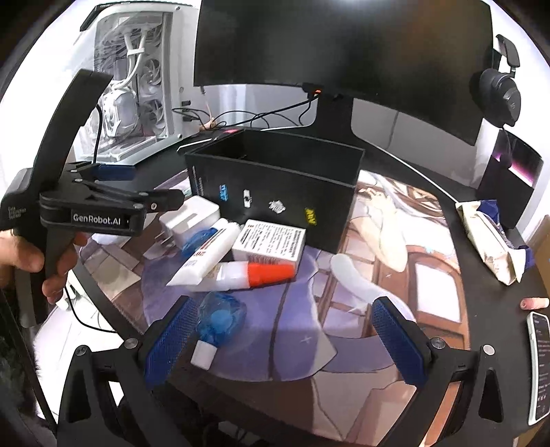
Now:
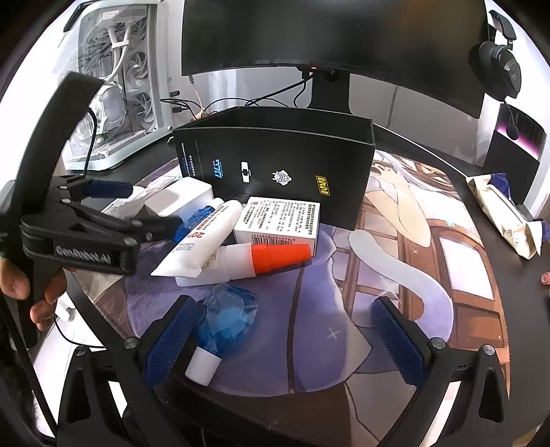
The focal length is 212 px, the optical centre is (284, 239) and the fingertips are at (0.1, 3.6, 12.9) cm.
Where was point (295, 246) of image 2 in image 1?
[280, 266]
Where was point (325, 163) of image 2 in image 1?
[314, 198]
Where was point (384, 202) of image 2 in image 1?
[369, 228]
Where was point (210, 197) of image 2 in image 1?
[217, 217]
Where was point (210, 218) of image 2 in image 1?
[212, 239]
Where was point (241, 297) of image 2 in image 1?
[228, 302]
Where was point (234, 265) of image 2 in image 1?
[234, 278]
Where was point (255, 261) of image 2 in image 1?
[250, 276]
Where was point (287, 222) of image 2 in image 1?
[275, 245]
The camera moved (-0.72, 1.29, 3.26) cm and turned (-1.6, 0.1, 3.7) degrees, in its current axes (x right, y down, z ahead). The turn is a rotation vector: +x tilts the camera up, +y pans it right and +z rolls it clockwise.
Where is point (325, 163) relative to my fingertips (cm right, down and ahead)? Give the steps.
Match in image 1: (314, 198)
Lens distortion: too large to triangulate
Depth ≈ 13.8 cm
Right of the camera ≈ 2.8 cm
Down from the camera ≈ -5.3 cm
From the fingertips = (right, down, depth) - fingertips = (2.8, -5.3, 13.8) - (0.1, 3.6, 12.9) = (2.7, -8.9, 0.9) cm
Is that point where the fingertips would close? no
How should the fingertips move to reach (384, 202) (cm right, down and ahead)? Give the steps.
Match in image 1: (369, 228)
Lens distortion: too large to triangulate
Depth ≈ 20.0 cm
Right of the camera ≈ 10.4 cm
Down from the camera ≈ -3.8 cm
From the fingertips = (right, down, depth) - fingertips = (10.4, -3.8, 20.0) - (0.1, 3.6, 12.9) = (10.3, -7.4, 7.1) cm
Is that point where the fingertips would close? no
